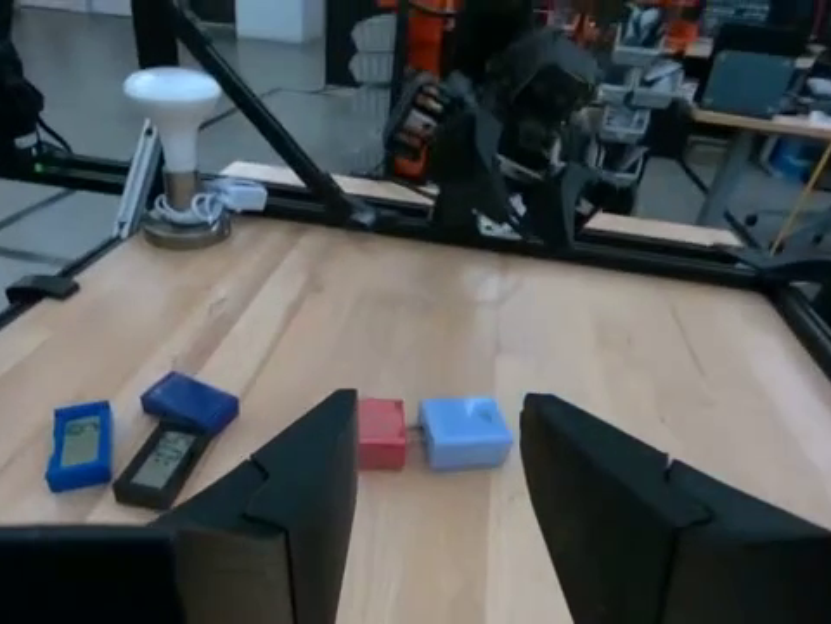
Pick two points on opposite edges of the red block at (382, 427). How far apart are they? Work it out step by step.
Physical size ≈ 4.7 cm
Edge pixels: (381, 398), (384, 468)
Apparent size = sqrt((384 - 381)^2 + (468 - 398)^2) = 70 px
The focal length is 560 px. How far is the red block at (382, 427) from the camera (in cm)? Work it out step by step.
Distance = focal length * physical size / apparent size = 560 * 4.7 / 70 = 37.6 cm
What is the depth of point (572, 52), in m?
0.383
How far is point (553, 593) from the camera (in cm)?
31.1
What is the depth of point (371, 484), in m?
0.366
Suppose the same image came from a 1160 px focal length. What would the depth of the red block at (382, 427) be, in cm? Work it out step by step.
Distance = focal length * physical size / apparent size = 1160 * 4.7 / 70 = 77.9 cm
